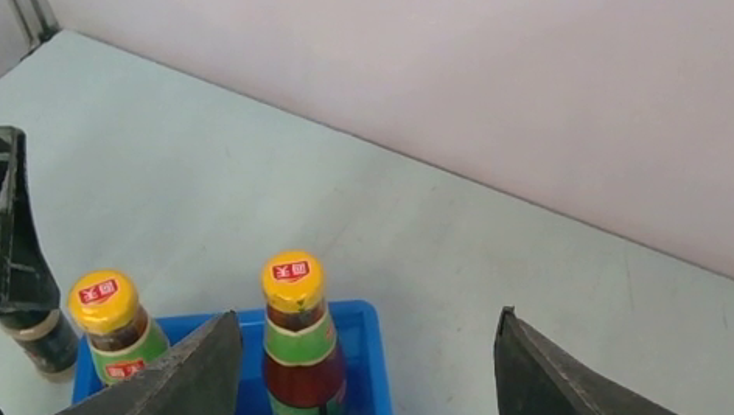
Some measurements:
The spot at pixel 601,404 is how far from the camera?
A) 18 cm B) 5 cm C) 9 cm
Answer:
C
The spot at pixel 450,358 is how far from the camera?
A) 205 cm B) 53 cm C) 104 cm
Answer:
B
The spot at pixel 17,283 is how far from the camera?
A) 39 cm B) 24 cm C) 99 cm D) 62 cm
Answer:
A
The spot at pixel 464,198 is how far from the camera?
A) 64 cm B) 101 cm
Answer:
A
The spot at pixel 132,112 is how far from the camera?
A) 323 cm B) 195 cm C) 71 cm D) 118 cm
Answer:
C
